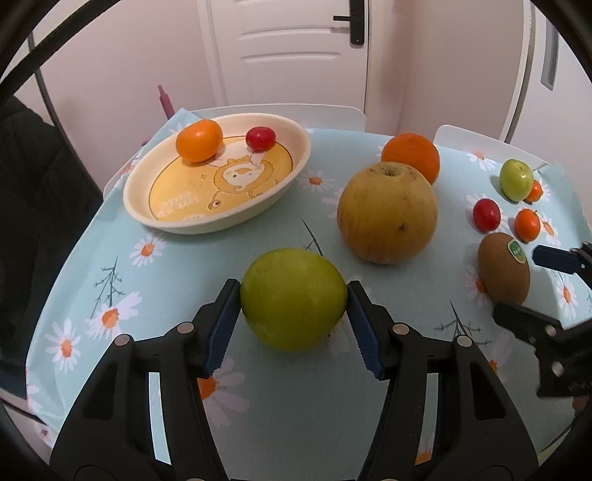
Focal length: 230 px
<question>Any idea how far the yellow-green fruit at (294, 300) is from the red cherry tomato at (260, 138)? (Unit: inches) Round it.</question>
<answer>Approximately 8 inches.</answer>
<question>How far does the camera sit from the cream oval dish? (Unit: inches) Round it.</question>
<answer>Approximately 8 inches.</answer>
